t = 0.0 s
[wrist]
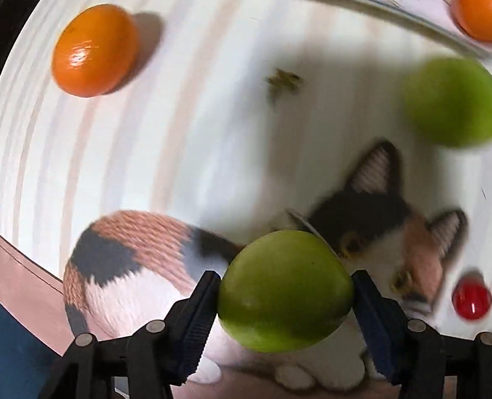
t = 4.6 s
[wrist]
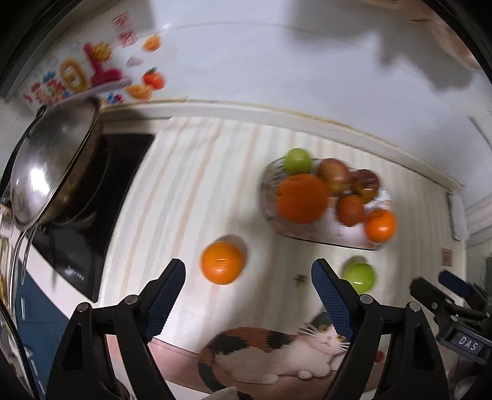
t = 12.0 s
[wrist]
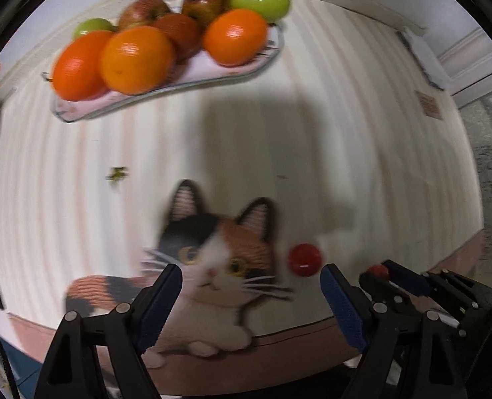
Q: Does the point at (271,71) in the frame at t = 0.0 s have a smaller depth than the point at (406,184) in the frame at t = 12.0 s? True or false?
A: true
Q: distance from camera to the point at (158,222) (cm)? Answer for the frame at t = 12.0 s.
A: 16.6 cm
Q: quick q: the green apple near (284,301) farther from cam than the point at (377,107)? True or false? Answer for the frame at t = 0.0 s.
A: false
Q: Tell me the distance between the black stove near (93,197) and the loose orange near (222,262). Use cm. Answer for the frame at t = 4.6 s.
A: 28.5 cm
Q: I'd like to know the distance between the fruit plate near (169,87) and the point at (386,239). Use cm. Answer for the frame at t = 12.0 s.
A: 27.8 cm
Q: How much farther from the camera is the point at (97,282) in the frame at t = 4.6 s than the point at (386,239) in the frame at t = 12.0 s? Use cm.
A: 8.3 cm
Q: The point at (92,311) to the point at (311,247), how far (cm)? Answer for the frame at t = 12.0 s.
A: 23.7 cm
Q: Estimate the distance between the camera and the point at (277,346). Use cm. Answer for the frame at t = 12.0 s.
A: 16.3 cm
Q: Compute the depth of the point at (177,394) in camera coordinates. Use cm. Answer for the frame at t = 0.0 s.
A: 14.9 cm
